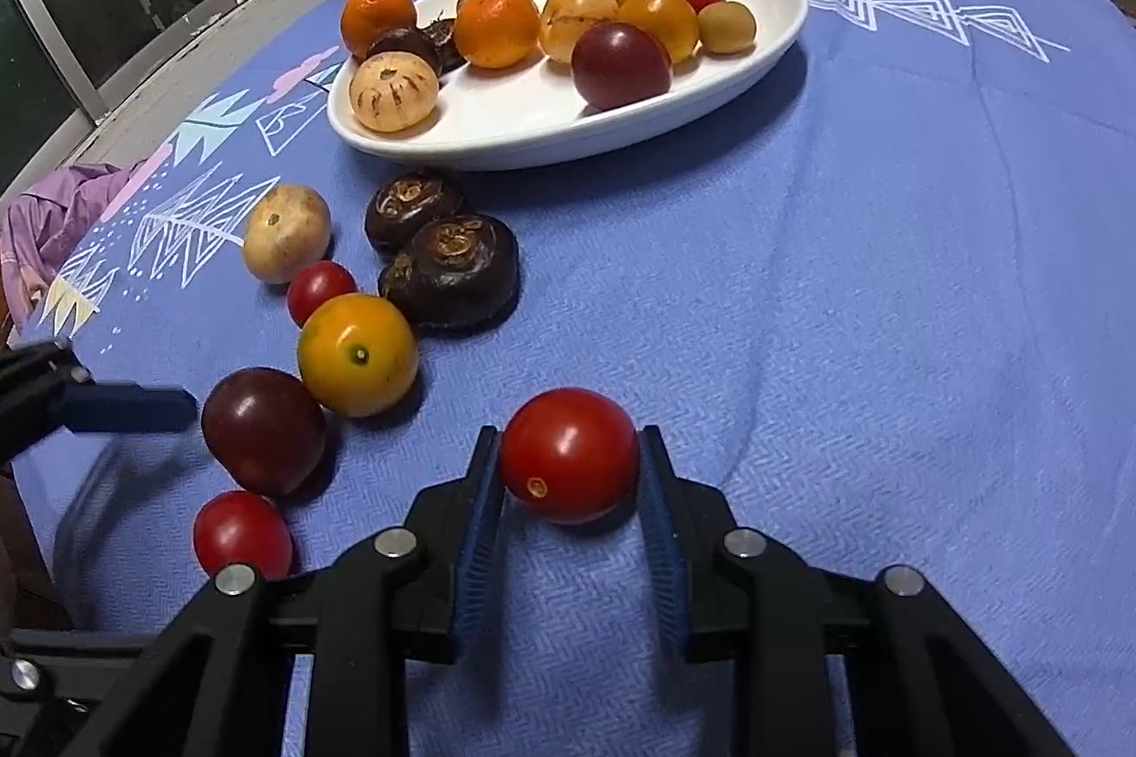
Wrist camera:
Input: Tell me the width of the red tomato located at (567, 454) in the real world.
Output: approximately 29 millimeters
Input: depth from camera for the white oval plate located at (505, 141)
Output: approximately 172 millimeters
